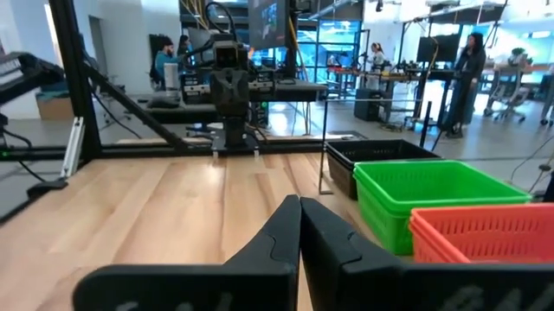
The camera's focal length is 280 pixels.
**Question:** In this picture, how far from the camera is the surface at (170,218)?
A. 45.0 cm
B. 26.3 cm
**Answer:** A.

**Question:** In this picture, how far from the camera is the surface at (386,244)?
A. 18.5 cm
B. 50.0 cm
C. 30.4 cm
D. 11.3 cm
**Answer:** C.

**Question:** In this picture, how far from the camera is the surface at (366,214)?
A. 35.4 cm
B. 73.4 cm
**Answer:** A.

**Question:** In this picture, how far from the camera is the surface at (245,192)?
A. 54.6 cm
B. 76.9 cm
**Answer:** A.

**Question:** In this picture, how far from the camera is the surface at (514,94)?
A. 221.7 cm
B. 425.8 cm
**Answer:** B.

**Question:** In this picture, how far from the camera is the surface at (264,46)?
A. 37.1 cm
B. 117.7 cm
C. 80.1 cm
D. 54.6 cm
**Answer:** B.

